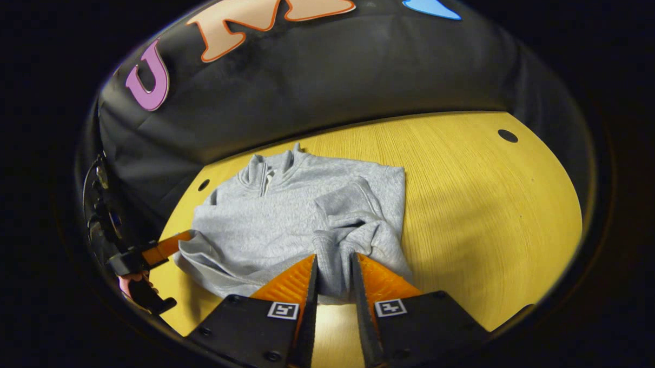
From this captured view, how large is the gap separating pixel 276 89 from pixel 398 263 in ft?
1.367

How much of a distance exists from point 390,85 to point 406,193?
0.269 m

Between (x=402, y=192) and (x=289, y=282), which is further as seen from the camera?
(x=402, y=192)

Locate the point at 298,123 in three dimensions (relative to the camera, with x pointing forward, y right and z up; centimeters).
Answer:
(39.5, -7.0, 16.6)

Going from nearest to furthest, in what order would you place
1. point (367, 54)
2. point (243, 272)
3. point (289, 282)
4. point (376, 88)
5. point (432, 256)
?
point (289, 282), point (432, 256), point (243, 272), point (367, 54), point (376, 88)

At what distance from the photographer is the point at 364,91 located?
0.320 metres

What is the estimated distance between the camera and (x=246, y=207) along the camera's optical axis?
271 mm

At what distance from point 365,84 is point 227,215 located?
39.8 cm

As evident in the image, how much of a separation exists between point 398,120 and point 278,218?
1.135ft

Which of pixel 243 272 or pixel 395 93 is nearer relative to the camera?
pixel 243 272

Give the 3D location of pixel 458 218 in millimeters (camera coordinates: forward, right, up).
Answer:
(169, 163, -49)

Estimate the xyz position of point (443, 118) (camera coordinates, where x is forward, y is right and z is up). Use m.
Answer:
(0.322, 0.278, 0.180)

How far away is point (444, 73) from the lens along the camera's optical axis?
247 millimetres

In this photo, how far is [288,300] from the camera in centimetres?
7.4

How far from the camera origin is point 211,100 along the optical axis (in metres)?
0.326

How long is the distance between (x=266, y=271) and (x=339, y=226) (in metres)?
0.109

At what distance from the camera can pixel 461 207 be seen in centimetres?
17.7

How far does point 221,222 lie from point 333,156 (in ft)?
0.834

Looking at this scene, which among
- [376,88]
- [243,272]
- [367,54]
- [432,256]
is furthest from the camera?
[376,88]

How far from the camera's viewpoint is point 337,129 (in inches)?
15.74

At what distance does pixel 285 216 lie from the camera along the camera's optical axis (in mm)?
236

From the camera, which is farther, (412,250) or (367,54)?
(367,54)

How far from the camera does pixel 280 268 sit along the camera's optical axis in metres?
0.170
